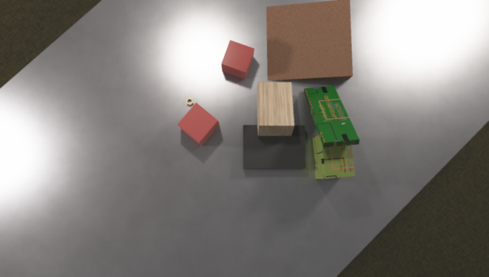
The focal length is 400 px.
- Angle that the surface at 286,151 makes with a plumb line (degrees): 90°
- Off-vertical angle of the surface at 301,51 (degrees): 78°
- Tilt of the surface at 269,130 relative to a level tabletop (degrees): 71°
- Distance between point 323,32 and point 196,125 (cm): 32 centimeters
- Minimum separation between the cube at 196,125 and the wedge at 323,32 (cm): 13 centimeters
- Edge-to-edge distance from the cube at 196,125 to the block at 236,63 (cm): 9 centimeters
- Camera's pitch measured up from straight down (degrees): 6°
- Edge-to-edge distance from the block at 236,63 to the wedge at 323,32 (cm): 3 centimeters
